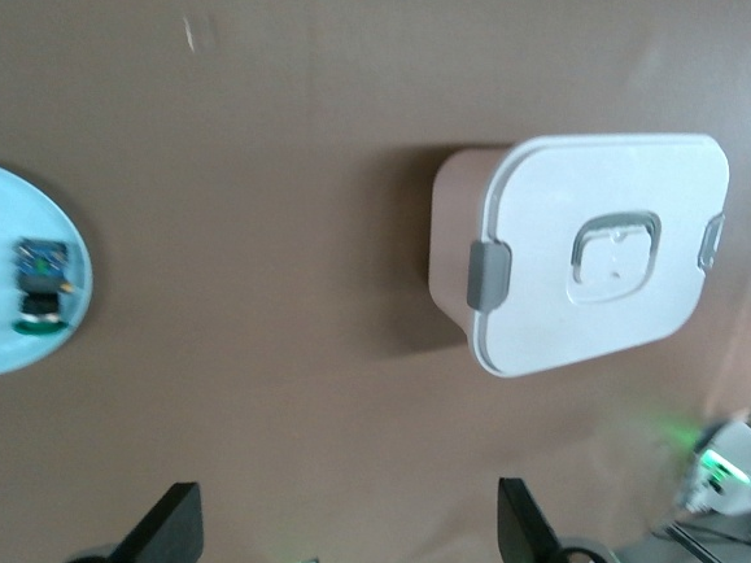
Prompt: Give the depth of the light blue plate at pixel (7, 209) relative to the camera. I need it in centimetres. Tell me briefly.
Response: Around 40.3 centimetres.

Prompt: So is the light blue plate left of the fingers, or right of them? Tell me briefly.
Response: Looks like left.

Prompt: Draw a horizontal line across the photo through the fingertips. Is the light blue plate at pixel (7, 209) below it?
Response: No.

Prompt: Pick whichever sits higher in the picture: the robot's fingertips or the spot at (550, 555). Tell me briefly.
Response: The robot's fingertips are higher in the picture.

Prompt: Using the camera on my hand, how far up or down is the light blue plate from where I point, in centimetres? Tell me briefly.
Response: Roughly 11.3 centimetres up.

